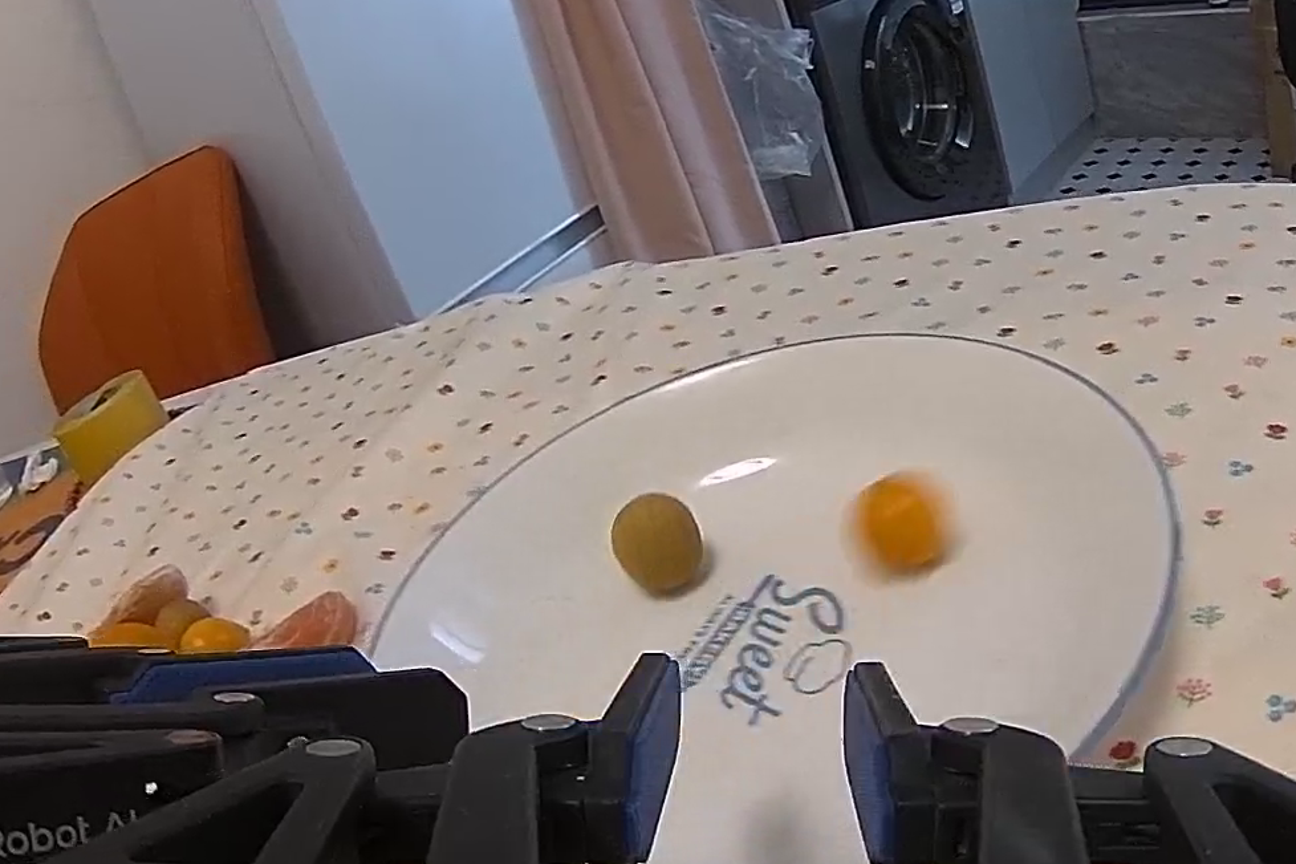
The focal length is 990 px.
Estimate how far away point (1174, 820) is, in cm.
7.7
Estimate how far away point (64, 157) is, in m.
1.141
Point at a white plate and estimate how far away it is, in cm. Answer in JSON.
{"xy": [1043, 612], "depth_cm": 22.4}
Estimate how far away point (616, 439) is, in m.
0.317
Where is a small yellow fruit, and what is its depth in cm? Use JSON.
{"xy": [659, 547], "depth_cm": 27.7}
